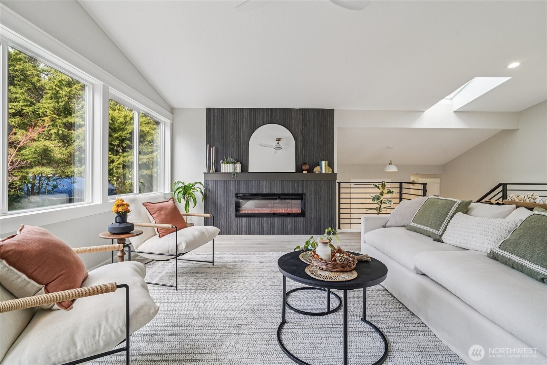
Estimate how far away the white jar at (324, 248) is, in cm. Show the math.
Endpoints: (323, 239), (323, 260)
True size ≈ 17.6 cm
Apparent size = 260 - 239 = 21 px
Focal length ≈ 240 px
Distance from the camera = focal length × true size / apparent size = 240 × 17.6 / 21 = 201.1 cm
